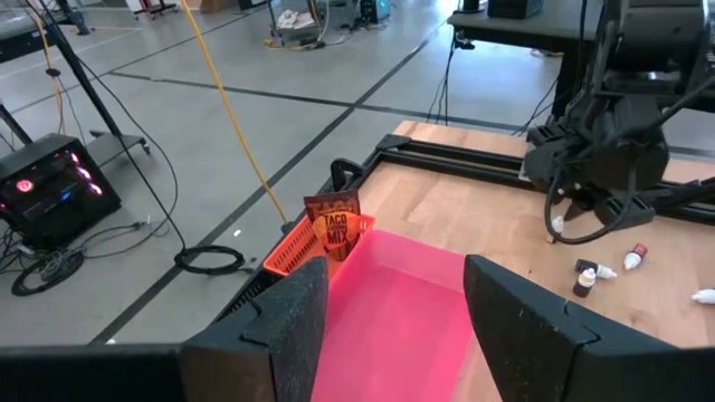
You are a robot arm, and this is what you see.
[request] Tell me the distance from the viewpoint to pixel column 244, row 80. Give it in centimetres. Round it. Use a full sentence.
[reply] In camera coordinates, pixel column 244, row 80 has a depth of 362cm.
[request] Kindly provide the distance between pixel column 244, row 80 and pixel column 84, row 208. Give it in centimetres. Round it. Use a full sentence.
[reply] The 3D distance between pixel column 244, row 80 and pixel column 84, row 208 comes to 205cm.
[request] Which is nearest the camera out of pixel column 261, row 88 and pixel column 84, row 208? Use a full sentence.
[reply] From the camera's viewpoint, the closer of pixel column 261, row 88 and pixel column 84, row 208 is pixel column 84, row 208.
